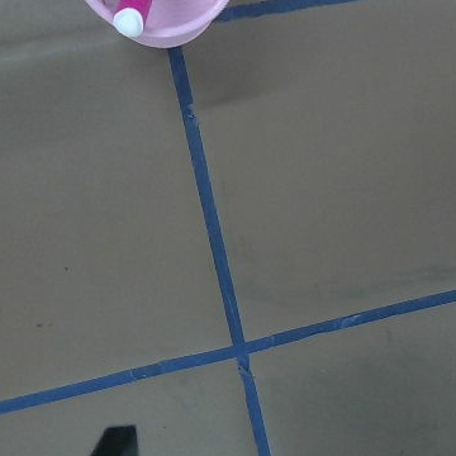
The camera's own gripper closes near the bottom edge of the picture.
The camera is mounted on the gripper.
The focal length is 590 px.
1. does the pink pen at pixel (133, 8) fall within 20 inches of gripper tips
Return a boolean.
True
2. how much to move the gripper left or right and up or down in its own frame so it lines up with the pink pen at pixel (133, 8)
Left: 3.2 inches and up: 5.9 inches
